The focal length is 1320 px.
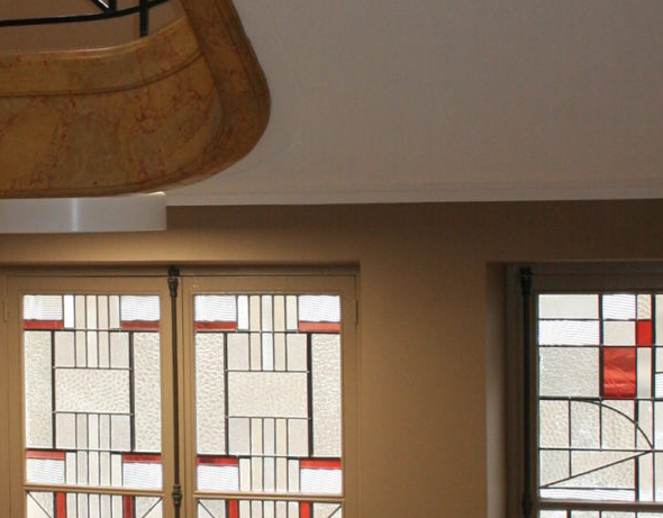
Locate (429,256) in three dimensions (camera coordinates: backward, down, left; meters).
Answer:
(-5.15, -0.01, -0.38)

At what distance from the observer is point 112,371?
223 inches

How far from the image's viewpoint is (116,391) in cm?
566

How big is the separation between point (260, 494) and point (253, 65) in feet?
10.4

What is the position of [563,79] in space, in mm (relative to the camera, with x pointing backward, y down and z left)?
(-2622, -350, -449)

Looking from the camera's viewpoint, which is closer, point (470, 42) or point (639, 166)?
point (470, 42)

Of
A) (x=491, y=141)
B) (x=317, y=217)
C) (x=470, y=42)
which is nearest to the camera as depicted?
(x=470, y=42)

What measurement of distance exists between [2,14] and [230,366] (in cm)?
174

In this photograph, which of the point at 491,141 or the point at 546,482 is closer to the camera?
the point at 491,141

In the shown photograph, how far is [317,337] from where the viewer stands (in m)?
5.50

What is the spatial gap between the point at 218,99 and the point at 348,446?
269cm

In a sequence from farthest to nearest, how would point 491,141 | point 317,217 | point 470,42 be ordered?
point 317,217 > point 491,141 > point 470,42

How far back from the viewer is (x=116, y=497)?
18.5 feet

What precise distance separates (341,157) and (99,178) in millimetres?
647

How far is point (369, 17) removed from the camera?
7.82 feet

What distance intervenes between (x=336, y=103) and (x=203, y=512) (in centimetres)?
310

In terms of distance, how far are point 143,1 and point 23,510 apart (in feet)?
9.60

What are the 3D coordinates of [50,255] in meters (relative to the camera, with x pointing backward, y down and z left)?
(-5.39, -0.01, 1.16)

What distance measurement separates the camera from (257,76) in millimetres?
2743

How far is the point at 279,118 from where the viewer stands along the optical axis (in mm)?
3064

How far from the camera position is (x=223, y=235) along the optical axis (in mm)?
5310

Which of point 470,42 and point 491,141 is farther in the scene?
point 491,141

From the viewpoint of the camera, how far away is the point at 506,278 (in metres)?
5.41
